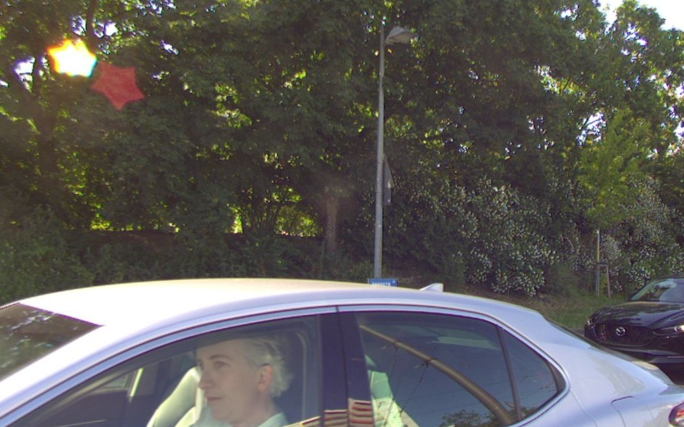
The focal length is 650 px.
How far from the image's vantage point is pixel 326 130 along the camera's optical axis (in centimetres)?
1416

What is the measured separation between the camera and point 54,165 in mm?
18158

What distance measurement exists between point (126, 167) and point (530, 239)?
44.8 feet

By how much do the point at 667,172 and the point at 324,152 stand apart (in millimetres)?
20177

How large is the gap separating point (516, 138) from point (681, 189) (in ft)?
62.7

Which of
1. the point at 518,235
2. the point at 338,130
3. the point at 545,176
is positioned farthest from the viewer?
the point at 545,176

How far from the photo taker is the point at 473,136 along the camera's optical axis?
49.6 feet

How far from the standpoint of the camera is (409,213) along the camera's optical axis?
64.8 feet

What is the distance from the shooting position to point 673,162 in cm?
2924

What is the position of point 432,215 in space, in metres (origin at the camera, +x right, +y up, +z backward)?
(2.83, -0.07, -20.17)

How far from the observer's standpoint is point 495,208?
2140 centimetres

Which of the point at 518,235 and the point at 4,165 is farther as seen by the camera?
the point at 518,235

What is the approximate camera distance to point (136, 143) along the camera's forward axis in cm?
1219

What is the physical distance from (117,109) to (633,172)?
829 inches

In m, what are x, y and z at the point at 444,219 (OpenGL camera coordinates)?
(3.14, -0.19, -19.69)

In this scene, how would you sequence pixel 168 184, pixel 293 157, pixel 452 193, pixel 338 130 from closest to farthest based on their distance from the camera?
1. pixel 168 184
2. pixel 293 157
3. pixel 338 130
4. pixel 452 193

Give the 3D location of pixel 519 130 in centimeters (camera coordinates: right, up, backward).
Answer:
(433, 194, -1588)

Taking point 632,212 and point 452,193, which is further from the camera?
point 632,212

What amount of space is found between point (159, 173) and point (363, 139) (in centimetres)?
471

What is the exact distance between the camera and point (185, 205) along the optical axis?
13.7 metres

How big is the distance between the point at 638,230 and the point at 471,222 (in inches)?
355

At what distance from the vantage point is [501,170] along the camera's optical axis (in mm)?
23249

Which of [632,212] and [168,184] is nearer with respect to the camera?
[168,184]
